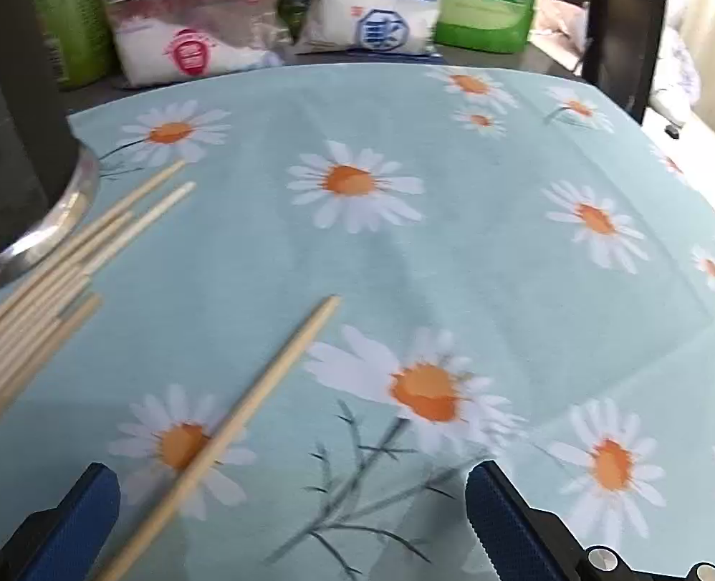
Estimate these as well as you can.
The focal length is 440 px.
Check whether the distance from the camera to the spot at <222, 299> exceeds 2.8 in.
yes
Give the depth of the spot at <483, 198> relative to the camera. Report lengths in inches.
approx. 7.9 in
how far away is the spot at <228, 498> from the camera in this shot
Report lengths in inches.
approx. 4.2 in
